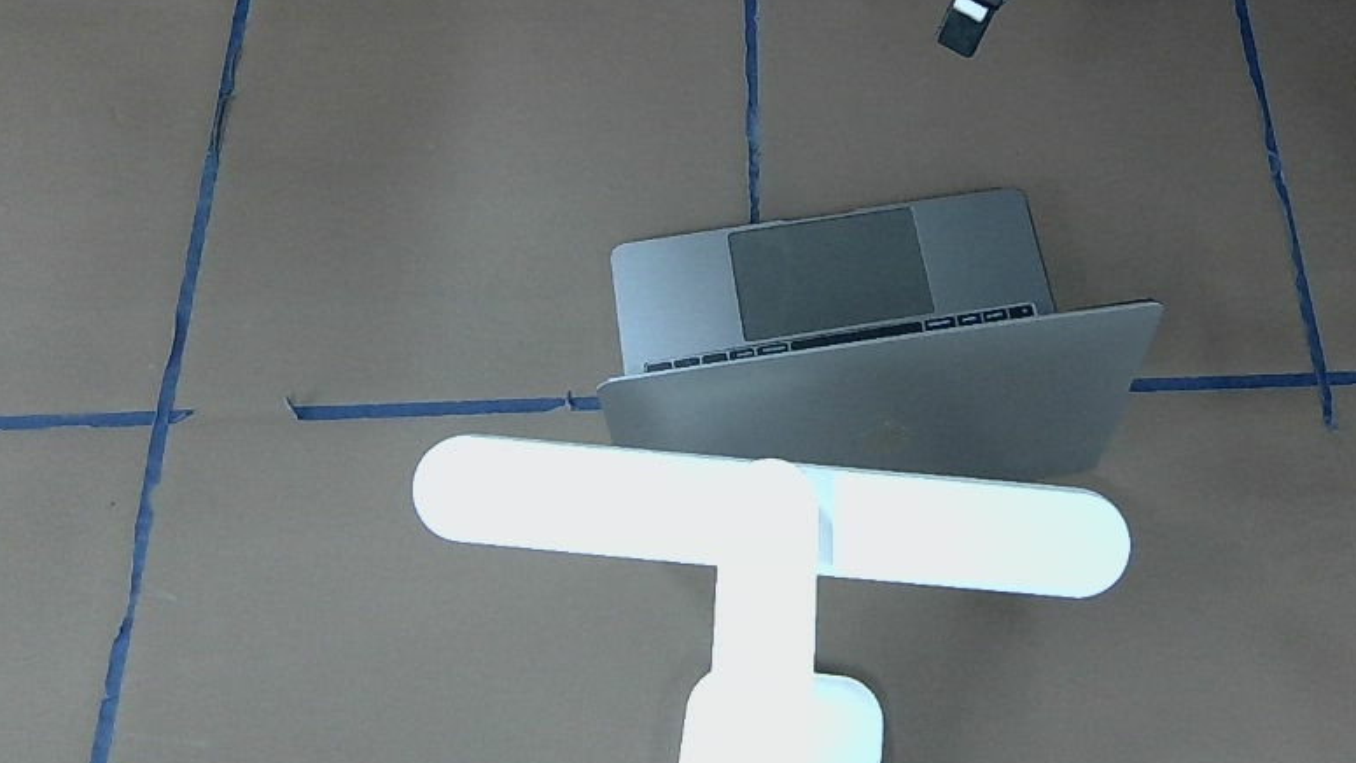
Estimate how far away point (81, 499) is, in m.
0.786
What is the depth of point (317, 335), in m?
0.842
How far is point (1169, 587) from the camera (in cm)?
79.3
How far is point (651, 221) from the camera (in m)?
0.886
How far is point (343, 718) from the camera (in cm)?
74.6
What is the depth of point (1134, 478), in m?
0.822
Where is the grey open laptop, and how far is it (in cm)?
(936, 345), 64.1 cm
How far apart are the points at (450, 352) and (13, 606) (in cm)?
30.2
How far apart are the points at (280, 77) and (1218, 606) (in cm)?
77.6
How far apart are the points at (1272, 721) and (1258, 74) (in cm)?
48.7
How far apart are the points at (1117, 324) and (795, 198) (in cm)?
31.3
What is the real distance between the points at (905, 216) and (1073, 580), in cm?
45.4
